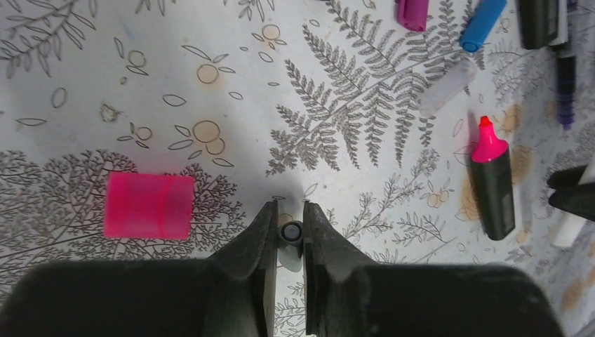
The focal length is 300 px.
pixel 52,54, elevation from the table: 0 mm.
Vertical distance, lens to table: 137 mm.
